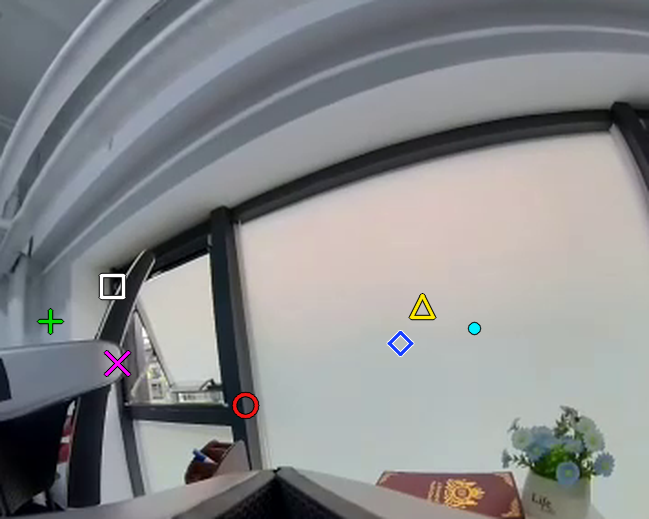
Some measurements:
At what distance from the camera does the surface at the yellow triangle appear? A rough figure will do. It's 35 inches away.
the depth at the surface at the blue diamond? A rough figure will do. Roughly 34 inches from the viewpoint.
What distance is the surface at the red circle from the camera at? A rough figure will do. 36 inches.
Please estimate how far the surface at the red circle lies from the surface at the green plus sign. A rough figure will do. They're about 60 inches apart.
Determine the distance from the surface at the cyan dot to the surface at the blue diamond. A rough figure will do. I'd say 10 inches.
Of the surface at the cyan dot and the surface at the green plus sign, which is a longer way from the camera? The surface at the green plus sign, I'd say.
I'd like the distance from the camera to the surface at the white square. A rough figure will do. I'd say 55 inches.
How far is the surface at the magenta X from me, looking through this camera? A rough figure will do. Around 5 inches.
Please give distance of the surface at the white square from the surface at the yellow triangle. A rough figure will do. ~66 inches
